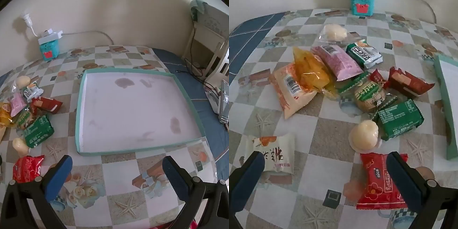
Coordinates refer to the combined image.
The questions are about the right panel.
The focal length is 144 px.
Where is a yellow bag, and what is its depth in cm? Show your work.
Pixel: (310, 70)
Opposite edges: (297, 77), (327, 68)
Span in the image = sqrt((327 - 297)^2 + (77 - 68)^2) = 31 px
Actual span ≈ 5.0 cm
Depth = focal length * actual span / span in the image = 144 * 5.0 / 31 = 23.2 cm
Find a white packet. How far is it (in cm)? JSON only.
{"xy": [273, 153], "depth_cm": 18.4}
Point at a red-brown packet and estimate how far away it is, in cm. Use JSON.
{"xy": [409, 81], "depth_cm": 19.3}
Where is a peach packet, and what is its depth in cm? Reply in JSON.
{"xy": [290, 88], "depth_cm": 21.9}
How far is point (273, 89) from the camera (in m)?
0.268
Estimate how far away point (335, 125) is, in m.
0.217
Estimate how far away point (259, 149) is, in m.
0.190
